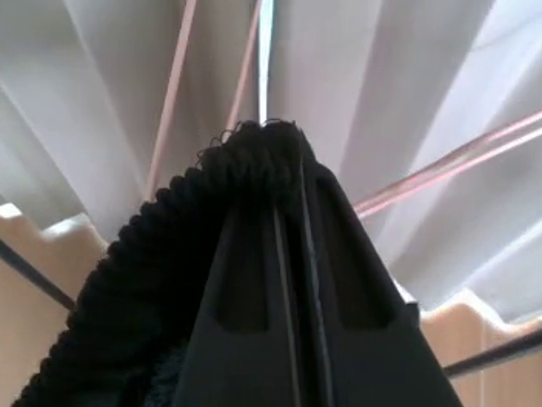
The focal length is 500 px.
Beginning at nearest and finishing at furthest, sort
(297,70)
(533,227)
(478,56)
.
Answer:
(478,56) → (297,70) → (533,227)

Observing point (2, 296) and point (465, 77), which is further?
point (2, 296)

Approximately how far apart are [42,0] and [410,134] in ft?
1.466

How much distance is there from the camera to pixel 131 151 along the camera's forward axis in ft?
2.655

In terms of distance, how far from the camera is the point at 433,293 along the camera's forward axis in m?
1.101

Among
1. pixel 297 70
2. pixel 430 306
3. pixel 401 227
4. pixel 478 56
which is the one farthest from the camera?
pixel 430 306

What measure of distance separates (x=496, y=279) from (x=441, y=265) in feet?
0.698

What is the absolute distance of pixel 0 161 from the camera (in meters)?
0.985

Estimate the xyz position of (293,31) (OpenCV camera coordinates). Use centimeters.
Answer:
(2.2, -17.1, 49.6)

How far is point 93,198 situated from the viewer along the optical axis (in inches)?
39.94

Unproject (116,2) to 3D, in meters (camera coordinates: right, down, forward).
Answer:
(-0.170, -0.220, 0.535)

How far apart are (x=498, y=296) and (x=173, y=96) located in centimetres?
87.9

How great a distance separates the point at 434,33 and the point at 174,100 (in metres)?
0.369

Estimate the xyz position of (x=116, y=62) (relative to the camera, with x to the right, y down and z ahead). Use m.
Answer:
(-0.198, -0.180, 0.627)

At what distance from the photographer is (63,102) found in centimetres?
71.2

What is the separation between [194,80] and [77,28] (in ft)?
0.505

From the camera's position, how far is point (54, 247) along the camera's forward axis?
52.99 inches

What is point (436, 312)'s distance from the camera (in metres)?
1.281

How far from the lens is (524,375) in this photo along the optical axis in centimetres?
122.1

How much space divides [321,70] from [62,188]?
0.781 m

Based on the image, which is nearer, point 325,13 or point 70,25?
point 325,13

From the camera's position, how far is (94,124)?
757mm

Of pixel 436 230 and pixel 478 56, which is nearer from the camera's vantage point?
pixel 478 56
